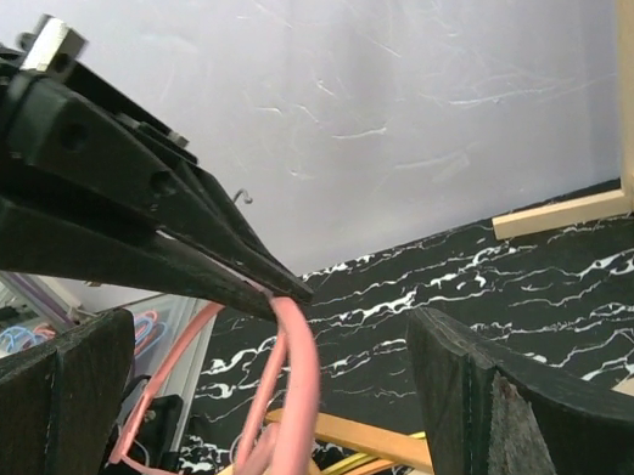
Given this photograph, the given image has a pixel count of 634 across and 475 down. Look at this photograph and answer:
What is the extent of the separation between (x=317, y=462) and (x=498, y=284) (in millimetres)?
249

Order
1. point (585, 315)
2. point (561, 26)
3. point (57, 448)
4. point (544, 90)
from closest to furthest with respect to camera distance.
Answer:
point (57, 448) < point (585, 315) < point (561, 26) < point (544, 90)

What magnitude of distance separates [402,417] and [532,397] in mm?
369

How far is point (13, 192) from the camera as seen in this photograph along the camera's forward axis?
0.135 meters

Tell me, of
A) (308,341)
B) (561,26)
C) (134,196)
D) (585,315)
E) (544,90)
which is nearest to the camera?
(134,196)

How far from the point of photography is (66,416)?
97 millimetres

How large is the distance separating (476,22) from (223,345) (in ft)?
1.478

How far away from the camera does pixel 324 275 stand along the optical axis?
0.616 metres

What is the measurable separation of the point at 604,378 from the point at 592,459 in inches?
14.80

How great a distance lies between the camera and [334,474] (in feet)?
1.215

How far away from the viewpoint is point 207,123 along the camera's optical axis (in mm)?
559

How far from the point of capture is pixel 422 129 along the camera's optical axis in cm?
53.9

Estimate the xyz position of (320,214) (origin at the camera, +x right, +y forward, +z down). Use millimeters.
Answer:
(4, 623, -29)

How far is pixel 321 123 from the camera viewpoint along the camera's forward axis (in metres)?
0.546

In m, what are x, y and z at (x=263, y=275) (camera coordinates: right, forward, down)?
(-0.021, 0.183, 0.015)

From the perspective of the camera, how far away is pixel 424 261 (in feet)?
1.838

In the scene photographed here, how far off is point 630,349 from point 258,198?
1.391ft

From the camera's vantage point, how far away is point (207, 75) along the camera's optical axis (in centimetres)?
52.4

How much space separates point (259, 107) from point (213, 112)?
5.5 centimetres

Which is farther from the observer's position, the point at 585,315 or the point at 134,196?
the point at 585,315

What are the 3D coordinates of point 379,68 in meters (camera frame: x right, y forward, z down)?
(0.063, 0.502, -0.173)

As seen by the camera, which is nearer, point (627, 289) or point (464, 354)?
point (464, 354)

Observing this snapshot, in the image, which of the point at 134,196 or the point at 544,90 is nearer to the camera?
the point at 134,196
